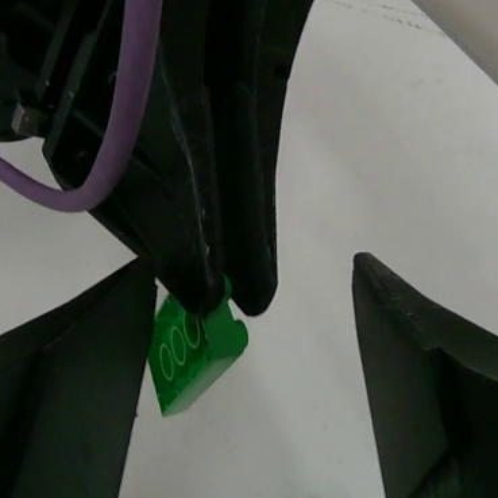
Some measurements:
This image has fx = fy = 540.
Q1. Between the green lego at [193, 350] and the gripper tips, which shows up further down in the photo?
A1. The green lego at [193, 350].

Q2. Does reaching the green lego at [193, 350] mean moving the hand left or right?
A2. Left.

